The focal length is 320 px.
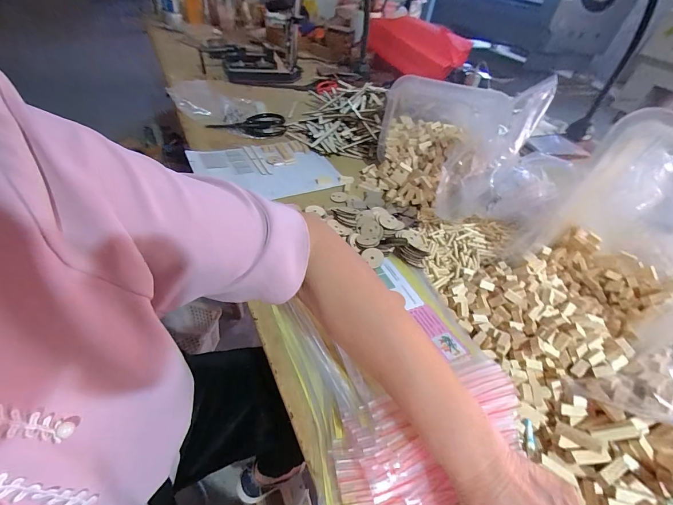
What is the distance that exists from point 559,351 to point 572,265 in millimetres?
192

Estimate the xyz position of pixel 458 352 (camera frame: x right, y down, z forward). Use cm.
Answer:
(14.3, 11.8, 37.8)

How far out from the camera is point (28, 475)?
7.74 inches

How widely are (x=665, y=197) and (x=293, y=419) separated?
911mm

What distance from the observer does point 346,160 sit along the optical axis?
2.435ft

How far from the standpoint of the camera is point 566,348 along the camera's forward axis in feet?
1.257

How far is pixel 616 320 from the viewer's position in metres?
0.428

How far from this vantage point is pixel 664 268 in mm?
563

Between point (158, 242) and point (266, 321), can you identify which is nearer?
point (158, 242)

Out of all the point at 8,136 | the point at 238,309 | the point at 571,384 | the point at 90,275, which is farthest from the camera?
the point at 238,309

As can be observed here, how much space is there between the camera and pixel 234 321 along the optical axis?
1.236 m

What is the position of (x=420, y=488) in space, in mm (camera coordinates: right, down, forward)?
(73, 203, 278)

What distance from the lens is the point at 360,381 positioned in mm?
337

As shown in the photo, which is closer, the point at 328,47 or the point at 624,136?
the point at 624,136

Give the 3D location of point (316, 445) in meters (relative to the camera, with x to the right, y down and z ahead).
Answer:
(-0.019, 0.190, 0.317)

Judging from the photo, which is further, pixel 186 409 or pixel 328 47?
pixel 328 47

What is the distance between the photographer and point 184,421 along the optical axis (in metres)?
0.309

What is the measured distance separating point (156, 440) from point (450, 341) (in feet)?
1.058

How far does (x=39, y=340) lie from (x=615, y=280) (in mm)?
673

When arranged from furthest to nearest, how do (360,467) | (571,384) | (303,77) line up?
1. (303,77)
2. (571,384)
3. (360,467)

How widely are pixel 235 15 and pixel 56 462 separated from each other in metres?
1.675

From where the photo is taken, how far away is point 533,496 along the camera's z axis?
234 mm

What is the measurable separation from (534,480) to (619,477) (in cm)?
14.1
